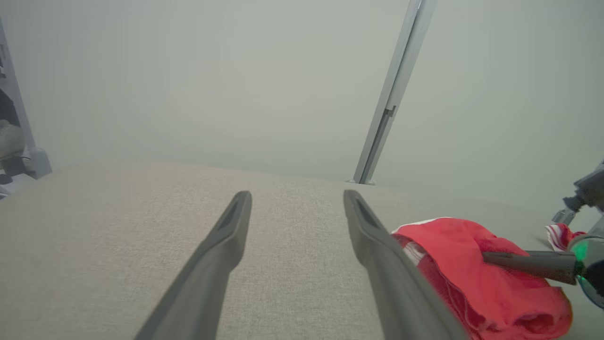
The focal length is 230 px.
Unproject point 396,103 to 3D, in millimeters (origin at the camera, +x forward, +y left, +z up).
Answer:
(696, -285, 233)

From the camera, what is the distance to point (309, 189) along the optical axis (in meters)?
0.41

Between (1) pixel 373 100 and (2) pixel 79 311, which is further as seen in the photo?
(1) pixel 373 100

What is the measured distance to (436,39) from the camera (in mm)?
620

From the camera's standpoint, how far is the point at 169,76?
570mm

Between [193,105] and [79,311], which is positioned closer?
[79,311]

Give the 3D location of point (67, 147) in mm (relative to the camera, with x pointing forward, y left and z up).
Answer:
(616, 657, 93)

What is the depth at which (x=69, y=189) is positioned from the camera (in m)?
0.30

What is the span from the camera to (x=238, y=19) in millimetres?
537

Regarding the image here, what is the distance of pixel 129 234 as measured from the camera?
0.24 meters

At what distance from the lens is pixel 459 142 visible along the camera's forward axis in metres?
0.77

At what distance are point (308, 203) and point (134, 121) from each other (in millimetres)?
558

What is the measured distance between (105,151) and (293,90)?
0.56 meters

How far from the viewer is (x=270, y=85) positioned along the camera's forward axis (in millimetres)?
616

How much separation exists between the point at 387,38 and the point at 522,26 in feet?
1.30

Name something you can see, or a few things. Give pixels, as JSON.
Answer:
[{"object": "garment", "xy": [453, 255]}]

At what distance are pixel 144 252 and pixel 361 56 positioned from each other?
646mm

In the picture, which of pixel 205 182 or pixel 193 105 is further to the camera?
pixel 193 105
